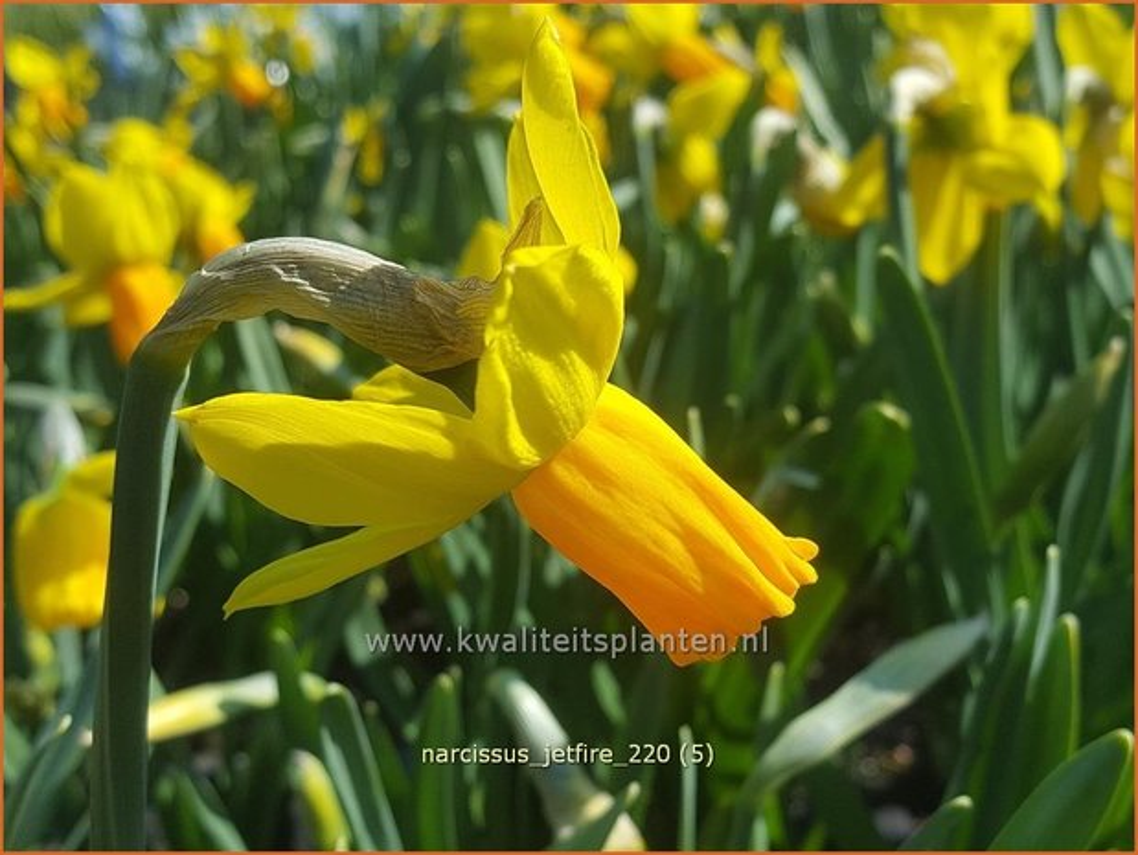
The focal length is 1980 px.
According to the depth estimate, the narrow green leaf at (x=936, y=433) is 12.5 in from the camera.
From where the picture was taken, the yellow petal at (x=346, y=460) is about 7.2 in away.
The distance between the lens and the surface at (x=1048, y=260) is 17.4 in.
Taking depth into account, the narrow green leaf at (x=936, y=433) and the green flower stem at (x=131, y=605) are 6.5 in apart.
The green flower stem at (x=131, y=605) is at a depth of 7.5 in.
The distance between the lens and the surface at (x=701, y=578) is 7.6 in.
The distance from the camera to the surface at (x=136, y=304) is 16.1 in.
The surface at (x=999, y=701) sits 11.0 in from the camera.
